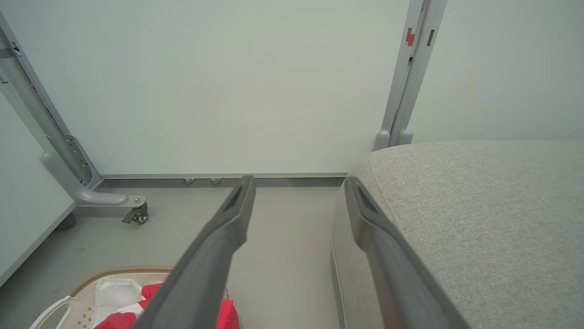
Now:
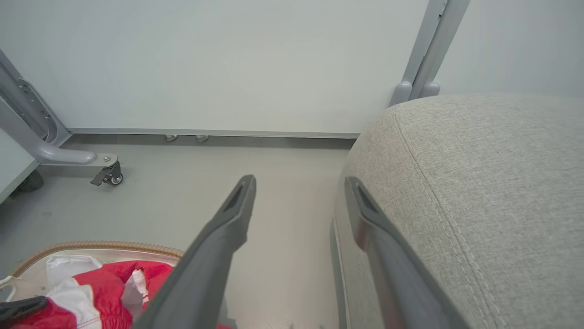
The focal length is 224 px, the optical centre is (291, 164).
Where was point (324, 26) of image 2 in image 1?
[316, 93]
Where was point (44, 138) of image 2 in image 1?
[81, 183]
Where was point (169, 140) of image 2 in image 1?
[187, 183]
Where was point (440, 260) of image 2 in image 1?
hidden
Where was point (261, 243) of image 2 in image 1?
[270, 271]
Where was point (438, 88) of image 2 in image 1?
[411, 135]
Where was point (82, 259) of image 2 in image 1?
[125, 282]
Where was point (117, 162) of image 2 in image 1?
[145, 203]
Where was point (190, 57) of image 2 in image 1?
[212, 117]
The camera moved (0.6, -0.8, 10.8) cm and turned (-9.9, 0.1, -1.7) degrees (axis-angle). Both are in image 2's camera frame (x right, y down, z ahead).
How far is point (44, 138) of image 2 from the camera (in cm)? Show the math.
Match in image 1: (81, 183)
Lens distortion: too large to triangulate
Estimated depth: about 58.4 cm
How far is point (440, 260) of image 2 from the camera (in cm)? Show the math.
Match in image 1: hidden, so can't triangulate
Estimated depth: about 16.0 cm
